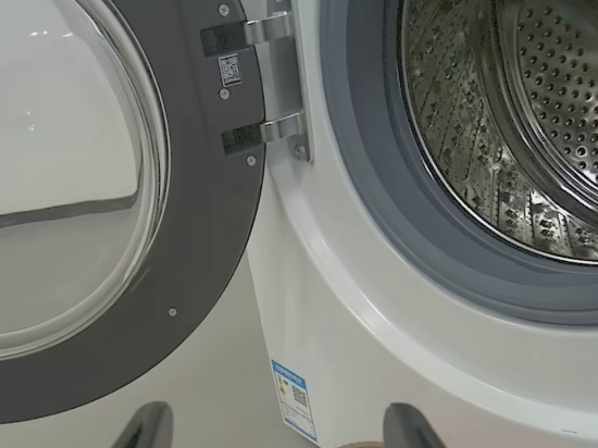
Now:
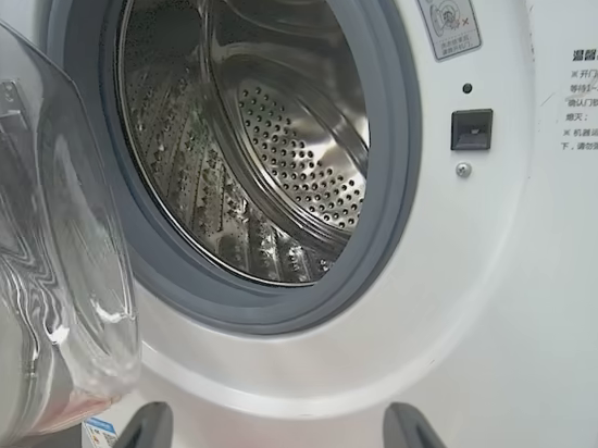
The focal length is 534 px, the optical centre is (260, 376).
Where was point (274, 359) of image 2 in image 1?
[539, 354]
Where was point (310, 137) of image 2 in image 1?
out of view
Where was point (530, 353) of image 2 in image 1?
out of view
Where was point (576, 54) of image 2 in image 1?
out of view
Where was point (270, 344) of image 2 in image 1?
[532, 332]
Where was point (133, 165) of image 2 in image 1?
[398, 90]
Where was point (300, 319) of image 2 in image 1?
out of view
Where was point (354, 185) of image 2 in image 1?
out of view
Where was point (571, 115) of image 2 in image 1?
out of view
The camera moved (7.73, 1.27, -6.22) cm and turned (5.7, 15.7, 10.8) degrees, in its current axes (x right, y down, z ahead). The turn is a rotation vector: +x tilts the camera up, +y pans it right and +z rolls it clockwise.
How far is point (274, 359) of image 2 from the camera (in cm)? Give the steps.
Same point in image 1: (539, 354)
Lens distortion: small
Without the rotation = (539, 354) rotated by (-5.7, -15.7, -10.8) degrees = (369, 373)
Parallax in x = 369 - 274 = 95 px
Pixels from centre = 369 - 260 = 109 px
Depth = (focal length * move right - pixels from centre * move ahead) / parallax = (534 * 7.73 - 109 * (-6.22)) / 95 = (4127.82 - (-677.98)) / 95 = 4805.8 / 95 = 50.6 cm
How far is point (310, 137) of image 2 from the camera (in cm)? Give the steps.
Same point in image 1: out of view, so can't triangulate
Depth ≈ 75.9 cm
